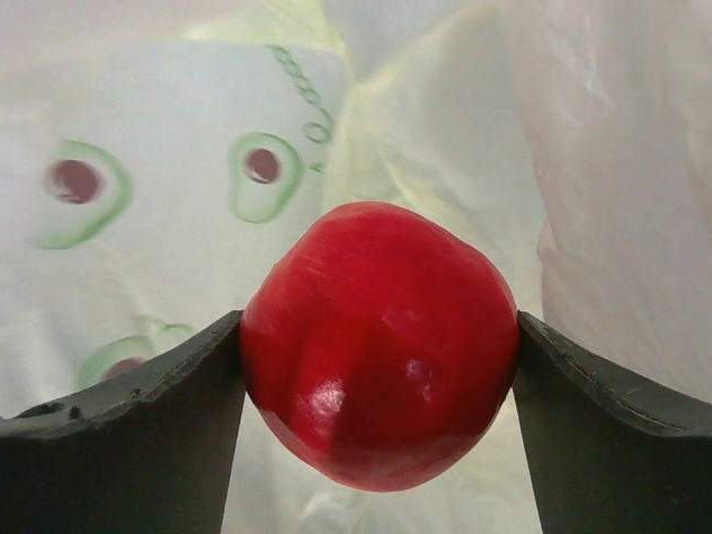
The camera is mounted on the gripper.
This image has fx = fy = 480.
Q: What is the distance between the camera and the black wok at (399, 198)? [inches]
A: Not found
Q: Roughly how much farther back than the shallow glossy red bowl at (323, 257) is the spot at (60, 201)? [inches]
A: No shallow glossy red bowl in view
Q: What depth does the camera see the red fruit at (379, 373) at? [inches]
A: 4.0
